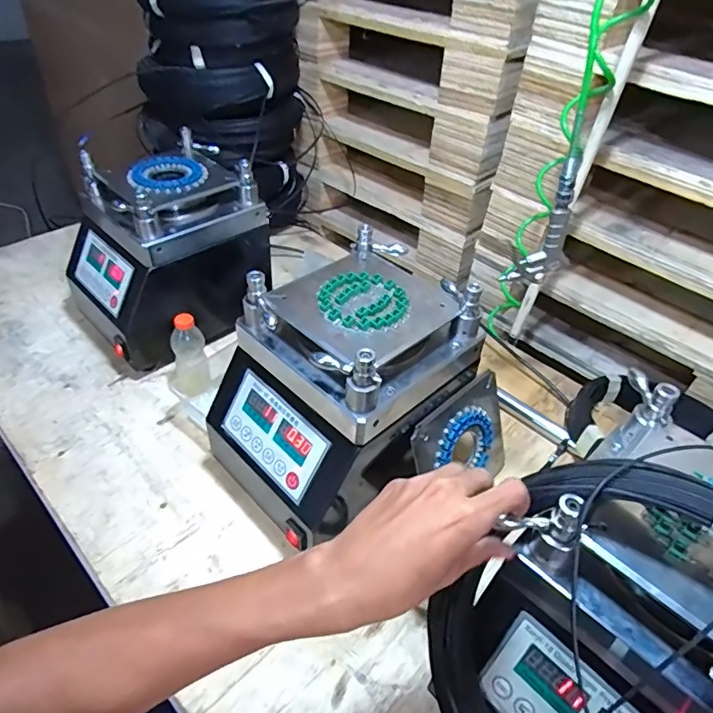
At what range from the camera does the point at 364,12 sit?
3.443ft

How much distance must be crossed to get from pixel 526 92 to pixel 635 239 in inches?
11.85

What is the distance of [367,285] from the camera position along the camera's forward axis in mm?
621

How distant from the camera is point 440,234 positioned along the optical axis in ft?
3.804

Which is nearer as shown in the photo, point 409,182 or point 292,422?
point 292,422

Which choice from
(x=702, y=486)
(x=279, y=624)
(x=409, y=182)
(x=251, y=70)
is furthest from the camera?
(x=409, y=182)

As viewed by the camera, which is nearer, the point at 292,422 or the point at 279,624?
the point at 279,624

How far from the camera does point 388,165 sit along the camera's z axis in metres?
1.274

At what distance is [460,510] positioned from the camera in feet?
1.105

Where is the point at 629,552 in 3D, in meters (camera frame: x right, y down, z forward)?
(0.203, 0.146, 0.388)

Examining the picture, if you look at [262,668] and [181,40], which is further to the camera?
[181,40]

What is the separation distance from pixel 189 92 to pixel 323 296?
70.6cm

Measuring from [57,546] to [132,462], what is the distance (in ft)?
2.955

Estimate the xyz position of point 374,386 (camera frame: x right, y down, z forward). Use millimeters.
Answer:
(18, 29, 509)

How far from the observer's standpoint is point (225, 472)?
74.2 centimetres

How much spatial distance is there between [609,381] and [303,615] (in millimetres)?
704

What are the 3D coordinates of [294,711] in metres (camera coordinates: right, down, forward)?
(-0.064, 0.364, 0.533)

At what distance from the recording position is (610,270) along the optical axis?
1033mm

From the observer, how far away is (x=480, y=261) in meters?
1.068

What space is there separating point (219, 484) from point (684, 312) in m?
0.831

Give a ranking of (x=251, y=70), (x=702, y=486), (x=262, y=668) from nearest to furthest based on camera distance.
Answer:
(x=702, y=486)
(x=262, y=668)
(x=251, y=70)

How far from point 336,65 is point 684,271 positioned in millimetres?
810

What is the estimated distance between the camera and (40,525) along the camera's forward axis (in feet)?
4.637
